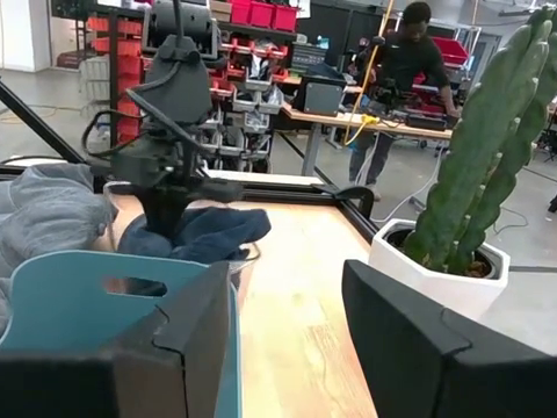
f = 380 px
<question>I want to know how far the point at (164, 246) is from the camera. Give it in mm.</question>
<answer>406 mm.</answer>
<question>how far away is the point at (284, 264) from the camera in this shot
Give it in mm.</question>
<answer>About 602 mm.</answer>
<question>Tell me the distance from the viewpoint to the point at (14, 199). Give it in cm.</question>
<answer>Close to 55.6 cm.</answer>
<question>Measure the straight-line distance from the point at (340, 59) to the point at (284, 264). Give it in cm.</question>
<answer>Looks like 497.3 cm.</answer>
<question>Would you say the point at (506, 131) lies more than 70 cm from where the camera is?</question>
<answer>nope</answer>
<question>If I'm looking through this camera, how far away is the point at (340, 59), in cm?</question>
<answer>The point at (340, 59) sits about 505.2 cm away.</answer>
